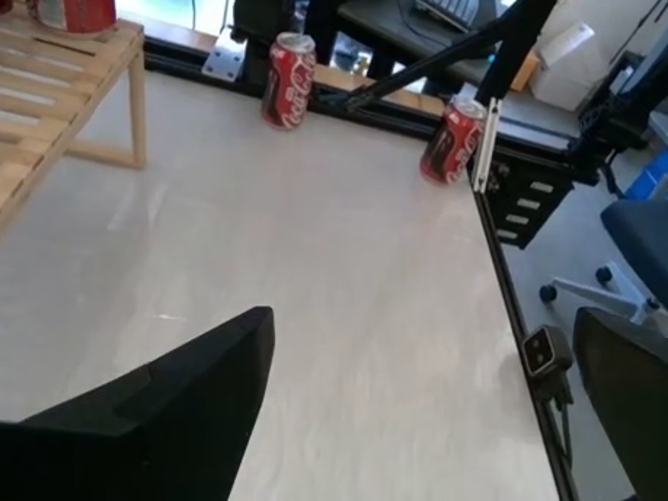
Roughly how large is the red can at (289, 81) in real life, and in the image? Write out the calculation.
Real span ≈ 13.2 cm
Opposite edges: (282, 129), (296, 34)
Span in the image = √((296 - 282)² + (129 - 34)²) = 96 px
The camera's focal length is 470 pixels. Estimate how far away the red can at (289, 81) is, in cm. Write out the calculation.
Distance from the camera = focal length × real span / span in the image = 470 × 13.2 / 96 = 64.6 cm
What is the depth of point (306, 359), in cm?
45.6
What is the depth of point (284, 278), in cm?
51.3
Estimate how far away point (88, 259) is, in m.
0.454
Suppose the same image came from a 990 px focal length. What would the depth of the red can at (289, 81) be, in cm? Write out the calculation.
Distance from the camera = focal length × real span / span in the image = 990 × 13.2 / 96 = 136.1 cm
